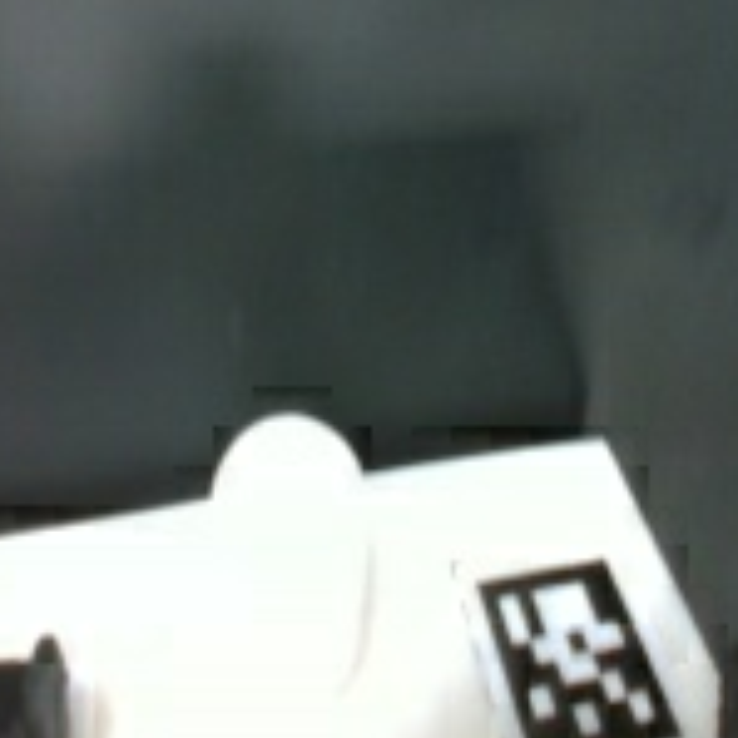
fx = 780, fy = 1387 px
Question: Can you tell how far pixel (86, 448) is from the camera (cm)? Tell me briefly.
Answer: 11.3 cm from the camera.

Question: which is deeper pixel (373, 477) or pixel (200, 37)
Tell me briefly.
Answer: The more distant is pixel (373, 477).

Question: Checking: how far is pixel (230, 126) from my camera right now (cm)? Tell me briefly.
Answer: Around 10.3 cm.

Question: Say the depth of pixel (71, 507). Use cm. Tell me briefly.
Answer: 11.0 cm or so.

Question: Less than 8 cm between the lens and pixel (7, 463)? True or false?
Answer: False.

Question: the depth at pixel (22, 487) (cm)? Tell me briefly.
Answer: 11.2 cm, roughly.

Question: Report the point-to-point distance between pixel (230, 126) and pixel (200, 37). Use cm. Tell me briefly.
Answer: Around 0.8 cm.

